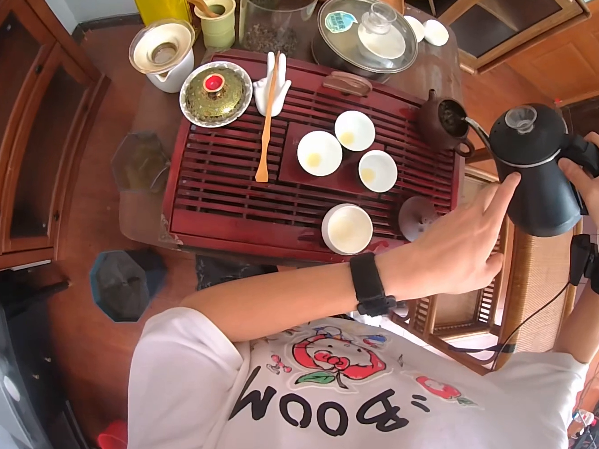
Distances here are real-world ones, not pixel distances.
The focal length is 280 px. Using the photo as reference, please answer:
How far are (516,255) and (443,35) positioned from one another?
57.6 cm

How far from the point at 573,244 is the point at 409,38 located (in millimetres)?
399

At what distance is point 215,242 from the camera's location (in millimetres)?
332

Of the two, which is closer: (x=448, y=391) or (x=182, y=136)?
(x=448, y=391)

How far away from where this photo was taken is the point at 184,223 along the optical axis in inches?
12.88

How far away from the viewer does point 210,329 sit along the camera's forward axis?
23.2 centimetres

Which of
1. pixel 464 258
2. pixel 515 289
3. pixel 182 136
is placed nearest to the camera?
pixel 464 258

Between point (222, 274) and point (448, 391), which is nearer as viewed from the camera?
point (448, 391)

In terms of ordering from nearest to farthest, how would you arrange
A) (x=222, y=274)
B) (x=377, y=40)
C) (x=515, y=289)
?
(x=377, y=40)
(x=222, y=274)
(x=515, y=289)

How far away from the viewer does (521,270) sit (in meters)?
0.53

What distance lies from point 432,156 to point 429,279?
10.24 inches

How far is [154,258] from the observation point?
1.00 m

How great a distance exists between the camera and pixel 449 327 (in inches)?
41.65

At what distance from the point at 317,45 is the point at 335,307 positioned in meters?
0.40

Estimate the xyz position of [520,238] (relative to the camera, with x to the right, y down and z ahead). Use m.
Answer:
(0.558, 0.037, 0.541)

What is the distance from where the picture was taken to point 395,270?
226mm

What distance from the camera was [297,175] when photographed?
0.36 meters

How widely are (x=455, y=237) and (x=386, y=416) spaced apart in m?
0.17

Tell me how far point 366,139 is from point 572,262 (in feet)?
1.05

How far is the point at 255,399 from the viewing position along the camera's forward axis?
18.3cm

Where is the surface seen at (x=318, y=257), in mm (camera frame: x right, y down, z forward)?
(25, 43, 361)

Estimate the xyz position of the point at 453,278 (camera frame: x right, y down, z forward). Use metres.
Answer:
(0.136, 0.049, 0.216)
